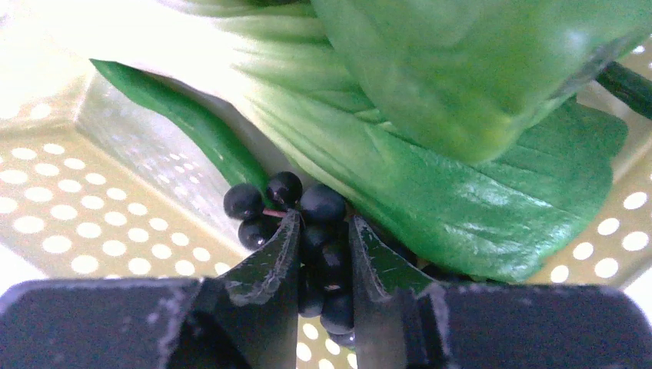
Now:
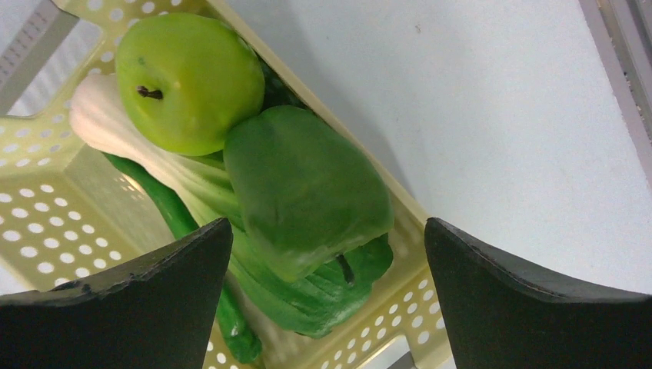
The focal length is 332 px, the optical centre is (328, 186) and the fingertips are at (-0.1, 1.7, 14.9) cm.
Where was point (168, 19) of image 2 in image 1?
out of view
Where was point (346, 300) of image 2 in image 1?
[567, 201]
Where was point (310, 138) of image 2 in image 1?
out of view
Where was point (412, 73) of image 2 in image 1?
out of view
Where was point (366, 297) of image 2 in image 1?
[606, 189]
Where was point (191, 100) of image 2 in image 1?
out of view
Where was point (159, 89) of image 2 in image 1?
out of view
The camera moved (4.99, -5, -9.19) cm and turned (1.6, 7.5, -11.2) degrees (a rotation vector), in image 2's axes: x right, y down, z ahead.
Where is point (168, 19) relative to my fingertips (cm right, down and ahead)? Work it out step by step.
In image 1: out of view, so can't triangulate
Estimated depth ≈ 17.4 cm
Right of the camera = (x - centre x) * depth / focal length = (168 - 328) * 17.4 / 332 = -8.4 cm
Down from the camera = (y - centre y) * depth / focal length = (19 - 186) * 17.4 / 332 = -8.8 cm
From the fingertips = (right, down, depth) - fingertips = (-8.4, -8.8, 17.4) - (-0.1, 1.7, 14.9) = (-8.3, -10.5, 2.5) cm
Is that point where the fingertips would close? no
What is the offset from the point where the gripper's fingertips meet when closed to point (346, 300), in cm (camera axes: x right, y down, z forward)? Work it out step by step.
In image 1: (567, 201)
Lens distortion: small
With the camera's turn undone = (567, 201) rotated by (-1.6, -7.5, 11.2) degrees = (500, 247)
Shift in x = 500 - 346 = 154 px
Pixels from centre = 500 - 328 = 172 px
Depth = (focal length * move right - pixels from centre * move ahead) / shift = (332 * 4.99 - 172 * (-9.19)) / 154 = (1656.68 - (-1580.68)) / 154 = 3237.36 / 154 = 21.0 cm
Right of the camera = (x - centre x) * depth / focal length = (346 - 328) * 21.0 / 332 = 1.1 cm
Down from the camera = (y - centre y) * depth / focal length = (300 - 186) * 21.0 / 332 = 7.2 cm
From the fingertips = (right, down, depth) - fingertips = (1.1, 7.2, 21.0) - (-0.1, 1.7, 14.9) = (1.2, 5.5, 6.1) cm
Is that point where the fingertips would close? no
